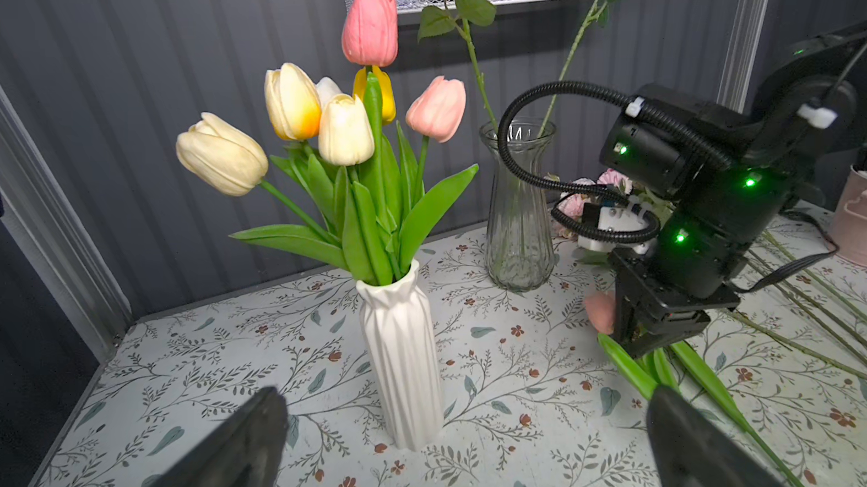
(1) Is the ribbed white vase @ (400, 355) left or right of the robot hand?
Solution: Left.
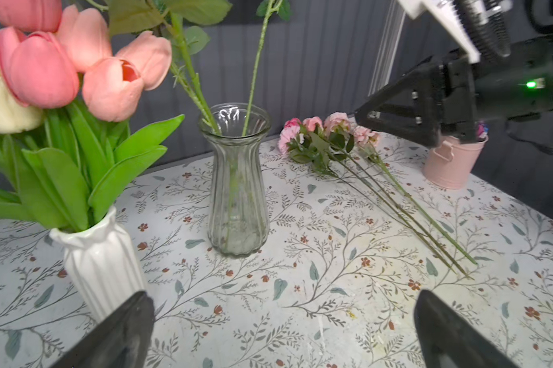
(2) Is the white ribbed vase @ (98, 265) left or right of the robot hand?
Solution: Left.
